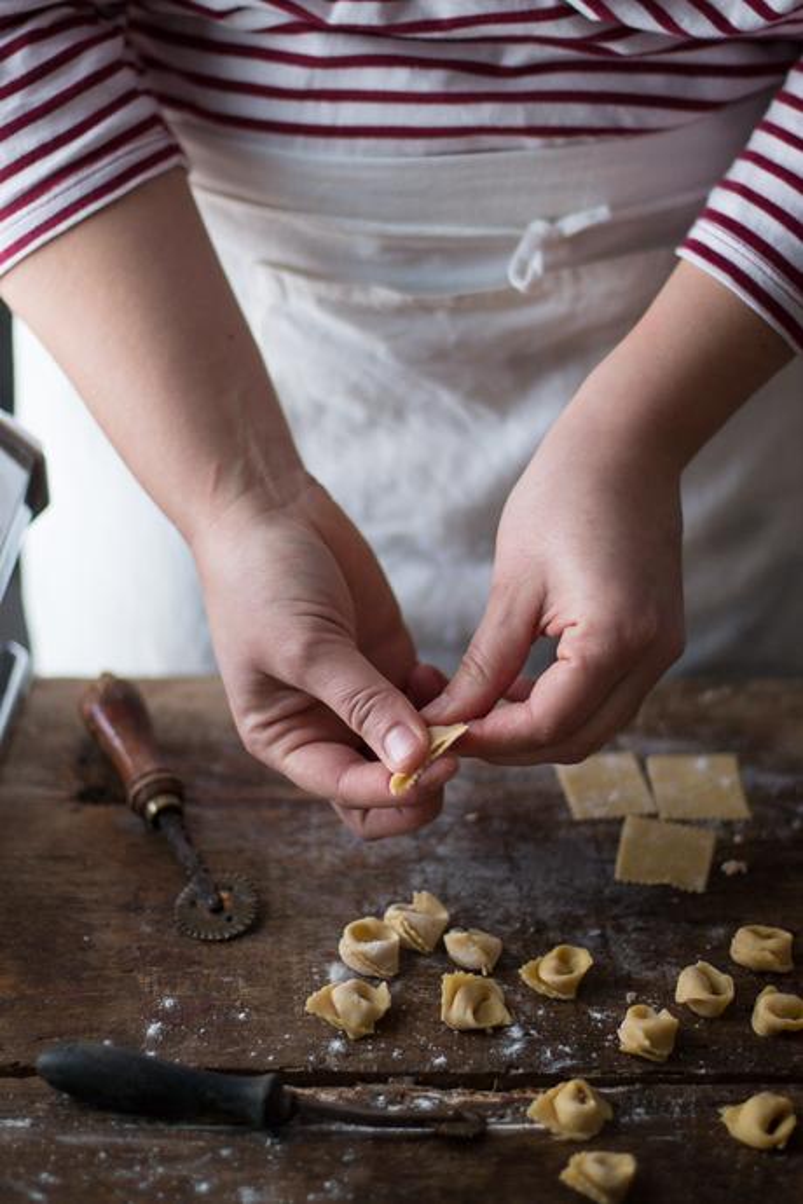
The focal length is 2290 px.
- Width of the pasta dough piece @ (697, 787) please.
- Approximately 32 millimetres.
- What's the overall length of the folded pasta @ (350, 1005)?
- Approximately 36 millimetres.
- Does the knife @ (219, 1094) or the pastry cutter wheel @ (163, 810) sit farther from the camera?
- The pastry cutter wheel.
